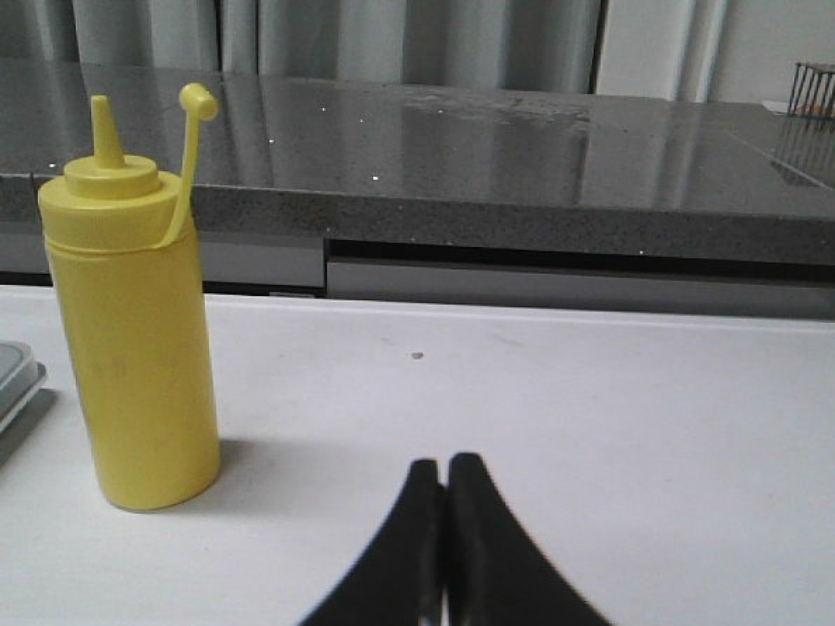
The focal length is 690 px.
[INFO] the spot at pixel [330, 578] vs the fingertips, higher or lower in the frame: lower
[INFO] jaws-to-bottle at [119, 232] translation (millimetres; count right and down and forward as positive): [-142, -3, +189]
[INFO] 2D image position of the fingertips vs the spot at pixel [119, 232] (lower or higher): lower
